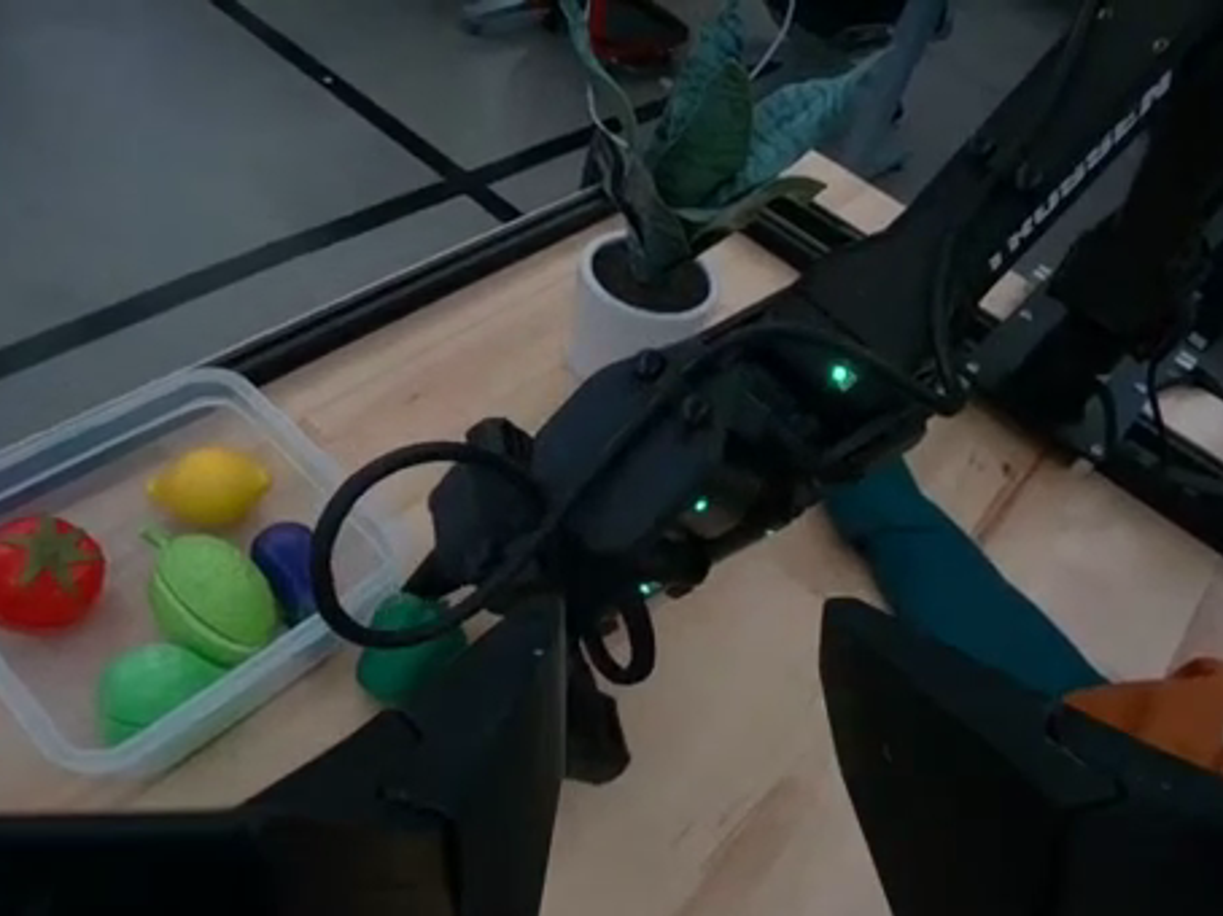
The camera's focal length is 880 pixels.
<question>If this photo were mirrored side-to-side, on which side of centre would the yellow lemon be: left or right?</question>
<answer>Right.</answer>
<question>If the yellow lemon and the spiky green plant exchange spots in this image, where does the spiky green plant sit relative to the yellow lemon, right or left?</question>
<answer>Left.</answer>
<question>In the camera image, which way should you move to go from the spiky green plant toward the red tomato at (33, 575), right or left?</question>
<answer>Left.</answer>
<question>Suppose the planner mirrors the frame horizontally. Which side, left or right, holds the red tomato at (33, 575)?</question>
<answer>Right.</answer>
